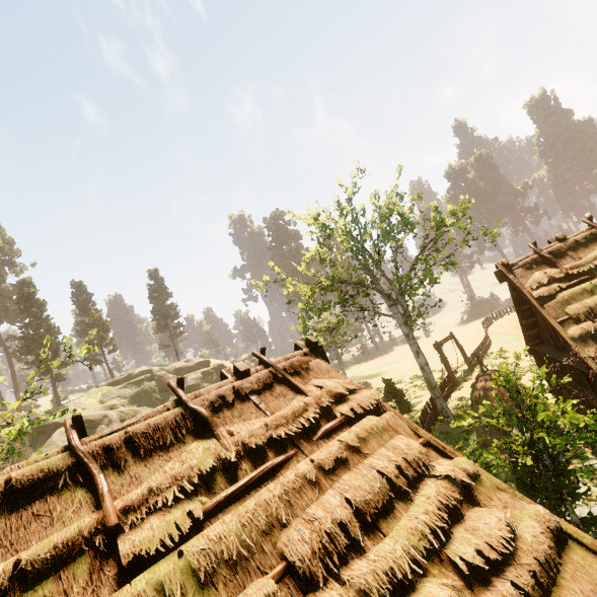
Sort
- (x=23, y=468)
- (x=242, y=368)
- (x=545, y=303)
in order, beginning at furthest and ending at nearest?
1. (x=545, y=303)
2. (x=242, y=368)
3. (x=23, y=468)

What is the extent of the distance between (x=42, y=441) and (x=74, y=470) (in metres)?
36.3

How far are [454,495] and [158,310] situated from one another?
172ft

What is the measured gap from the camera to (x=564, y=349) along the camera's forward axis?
13.3m

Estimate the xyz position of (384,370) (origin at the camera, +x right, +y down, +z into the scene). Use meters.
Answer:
(13.12, 11.11, 49.35)

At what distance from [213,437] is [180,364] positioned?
42.7 metres

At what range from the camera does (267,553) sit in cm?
398

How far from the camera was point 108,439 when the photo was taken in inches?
200

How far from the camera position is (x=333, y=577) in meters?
3.88

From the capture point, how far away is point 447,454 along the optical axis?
5.76 metres

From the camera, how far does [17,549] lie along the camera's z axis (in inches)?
149

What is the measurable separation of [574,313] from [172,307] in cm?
5178

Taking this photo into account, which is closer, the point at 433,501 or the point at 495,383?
the point at 433,501

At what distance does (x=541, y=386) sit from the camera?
29.3 feet

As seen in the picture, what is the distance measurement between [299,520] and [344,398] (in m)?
2.71

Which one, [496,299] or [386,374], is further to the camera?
[496,299]

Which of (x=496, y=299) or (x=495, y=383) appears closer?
(x=495, y=383)

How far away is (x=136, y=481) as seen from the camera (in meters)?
4.66

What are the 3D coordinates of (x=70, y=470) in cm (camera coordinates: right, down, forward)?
(-334, 254, 471)

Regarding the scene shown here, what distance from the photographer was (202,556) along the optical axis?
3763 millimetres

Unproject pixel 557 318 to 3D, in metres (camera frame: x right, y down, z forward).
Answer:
(8.95, 0.73, 11.20)

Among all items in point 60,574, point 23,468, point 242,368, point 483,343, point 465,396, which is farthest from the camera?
point 483,343

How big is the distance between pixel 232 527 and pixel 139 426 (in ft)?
7.72
